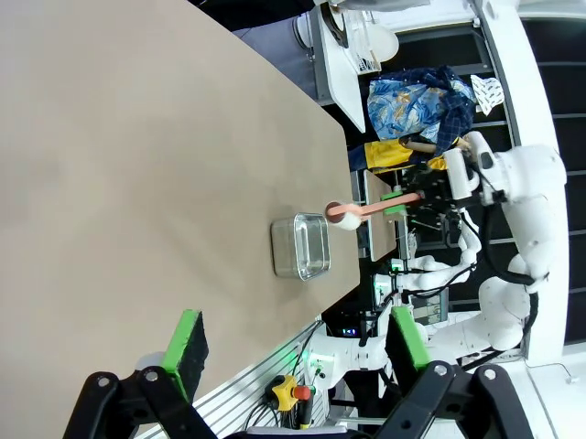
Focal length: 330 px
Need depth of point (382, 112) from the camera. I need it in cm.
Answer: Point (382, 112) sits about 190.0 centimetres away.
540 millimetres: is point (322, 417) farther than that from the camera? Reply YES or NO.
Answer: YES
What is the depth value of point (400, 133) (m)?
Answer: Roughly 1.921 metres from the viewpoint.
